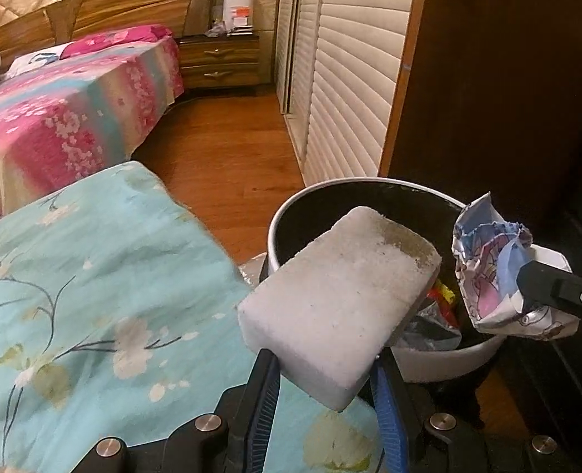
- Tell me the distance from the viewpoint to pixel 185,461. Answer in mm. Just the number.
= 60
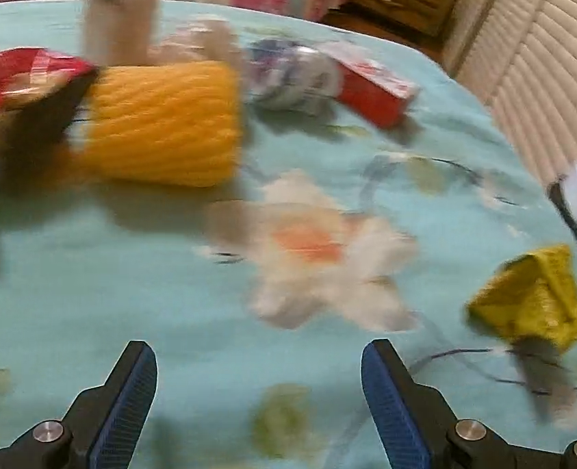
- Tell me the distance from the viewpoint to pixel 98,345. Answer in mm. Just the number.
= 148
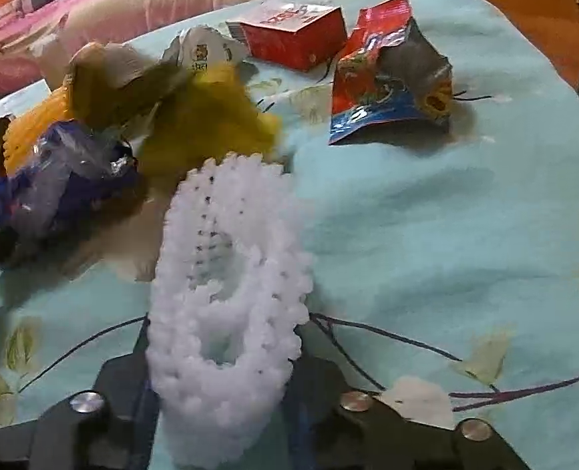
- Tell me the distance from the viewpoint to pixel 194,55. Answer in mm. Just the number.
= 247
